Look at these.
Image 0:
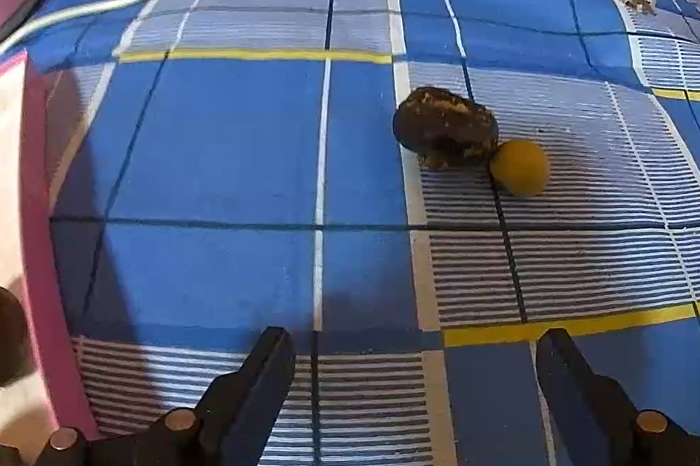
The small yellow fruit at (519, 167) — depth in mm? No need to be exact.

177

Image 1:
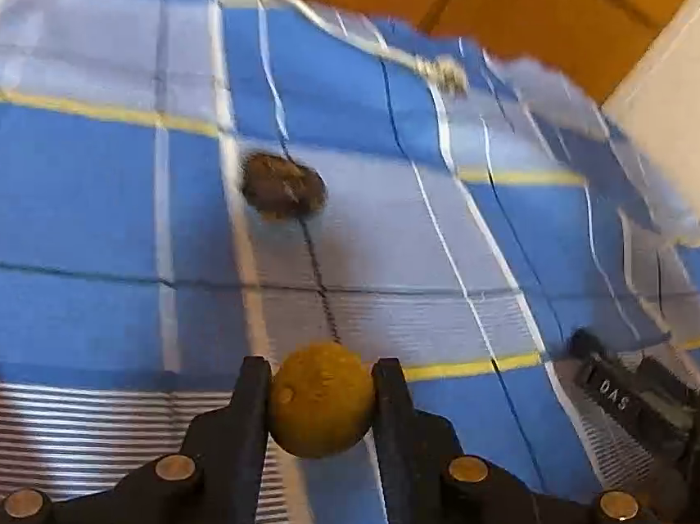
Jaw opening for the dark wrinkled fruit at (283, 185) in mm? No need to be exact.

45

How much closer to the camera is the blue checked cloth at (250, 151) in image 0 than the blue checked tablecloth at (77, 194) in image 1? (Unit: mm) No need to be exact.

38

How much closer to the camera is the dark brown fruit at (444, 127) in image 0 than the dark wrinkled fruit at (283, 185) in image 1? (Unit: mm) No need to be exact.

72

